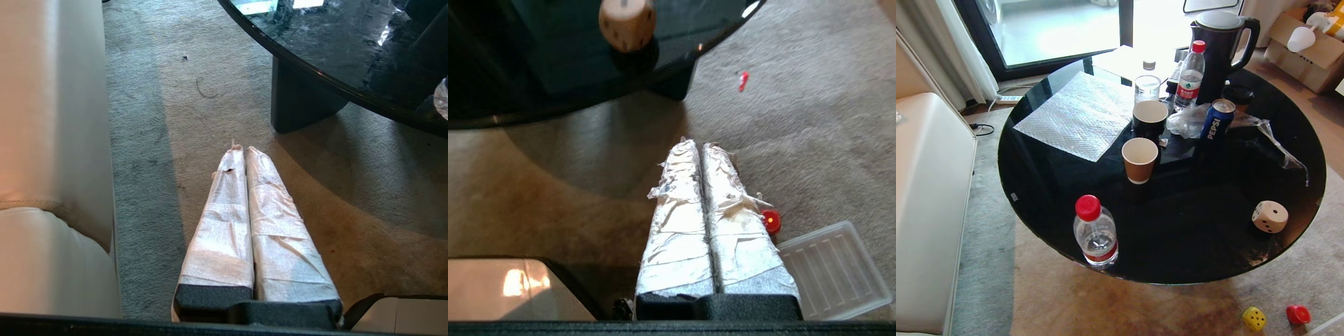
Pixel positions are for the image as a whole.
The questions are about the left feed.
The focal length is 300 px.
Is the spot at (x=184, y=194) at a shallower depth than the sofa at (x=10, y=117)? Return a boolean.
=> False
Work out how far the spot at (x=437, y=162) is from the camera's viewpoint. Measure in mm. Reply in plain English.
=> Seen from the camera, the spot at (x=437, y=162) lies at a depth of 849 millimeters.
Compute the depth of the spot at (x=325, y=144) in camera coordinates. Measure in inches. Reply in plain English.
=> Looking through the camera, the spot at (x=325, y=144) is about 34.3 inches away.
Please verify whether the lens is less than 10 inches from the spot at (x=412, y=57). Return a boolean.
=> False
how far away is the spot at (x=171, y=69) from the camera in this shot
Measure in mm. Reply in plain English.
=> The camera is separated from the spot at (x=171, y=69) by 1011 millimeters.
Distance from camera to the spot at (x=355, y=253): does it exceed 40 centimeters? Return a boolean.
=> True
